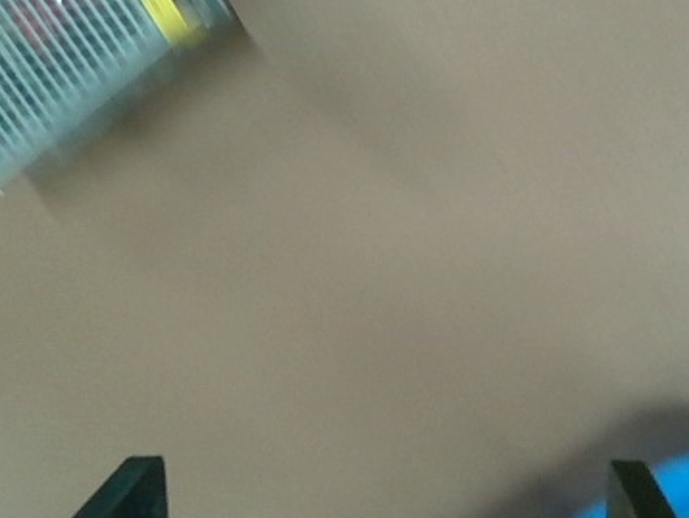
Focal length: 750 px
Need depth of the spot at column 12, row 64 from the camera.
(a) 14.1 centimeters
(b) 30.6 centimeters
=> (b)
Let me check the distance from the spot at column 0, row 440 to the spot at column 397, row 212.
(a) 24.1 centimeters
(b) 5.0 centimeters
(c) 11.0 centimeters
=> (a)
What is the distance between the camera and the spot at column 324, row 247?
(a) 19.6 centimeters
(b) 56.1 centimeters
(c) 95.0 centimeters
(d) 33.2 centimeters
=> (d)
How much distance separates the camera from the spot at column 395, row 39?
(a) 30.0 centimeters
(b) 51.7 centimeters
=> (a)
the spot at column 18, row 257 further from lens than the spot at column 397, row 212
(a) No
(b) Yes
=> (b)
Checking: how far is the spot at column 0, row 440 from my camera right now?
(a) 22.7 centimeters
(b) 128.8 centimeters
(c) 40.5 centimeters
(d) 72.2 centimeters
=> (c)
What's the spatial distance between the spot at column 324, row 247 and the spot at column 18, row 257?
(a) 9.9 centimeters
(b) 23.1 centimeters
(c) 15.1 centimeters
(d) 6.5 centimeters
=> (c)
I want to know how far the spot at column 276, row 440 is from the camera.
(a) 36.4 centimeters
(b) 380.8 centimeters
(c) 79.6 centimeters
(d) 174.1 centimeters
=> (a)
